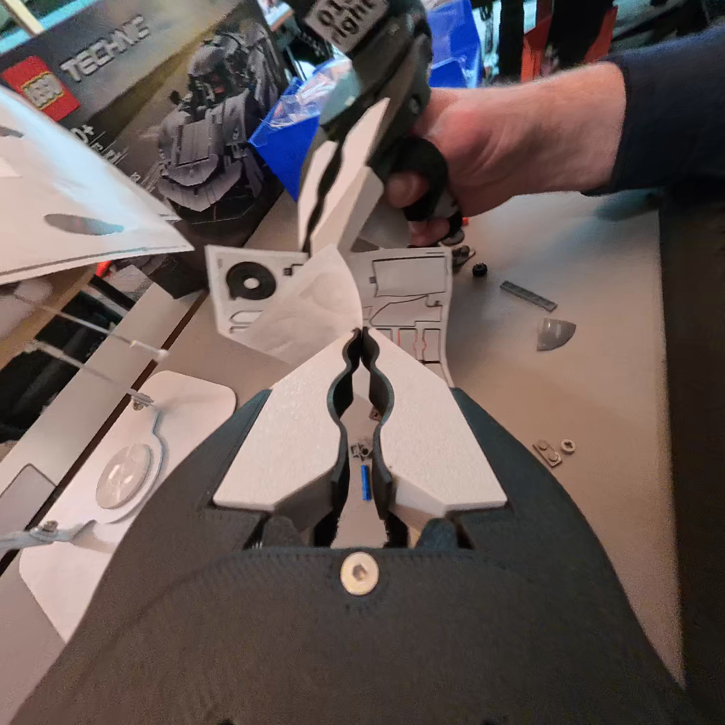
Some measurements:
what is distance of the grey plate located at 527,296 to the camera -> ~0.251 m.
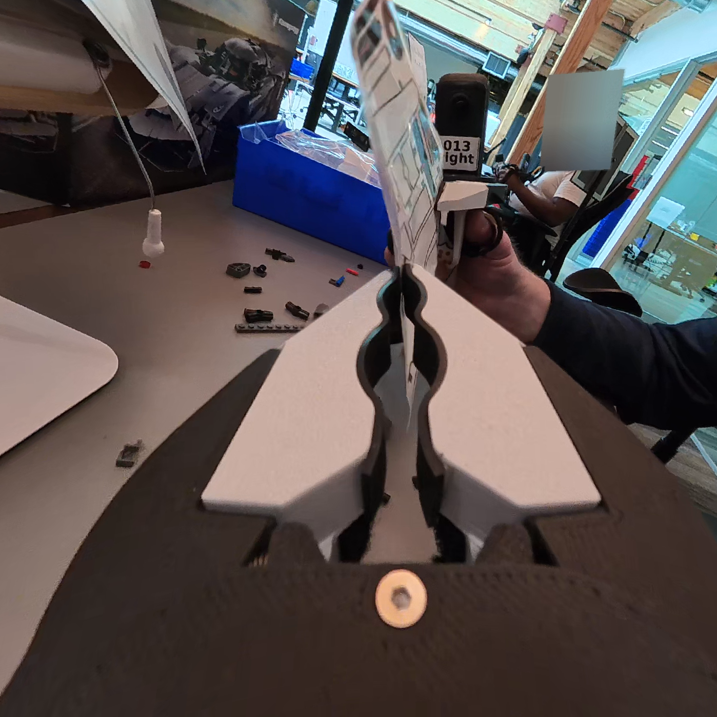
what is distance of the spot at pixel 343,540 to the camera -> ~0.242 m.
